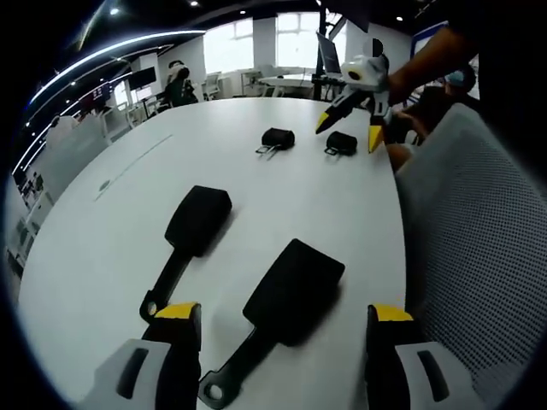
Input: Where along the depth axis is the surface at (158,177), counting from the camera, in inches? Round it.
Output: 10in
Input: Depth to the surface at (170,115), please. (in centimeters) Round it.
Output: 62cm
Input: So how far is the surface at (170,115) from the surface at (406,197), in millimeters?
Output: 918mm
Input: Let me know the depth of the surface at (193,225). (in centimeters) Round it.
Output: 16cm
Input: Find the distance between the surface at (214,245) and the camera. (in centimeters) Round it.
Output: 18cm
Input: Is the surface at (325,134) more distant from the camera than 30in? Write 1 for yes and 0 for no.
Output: 0
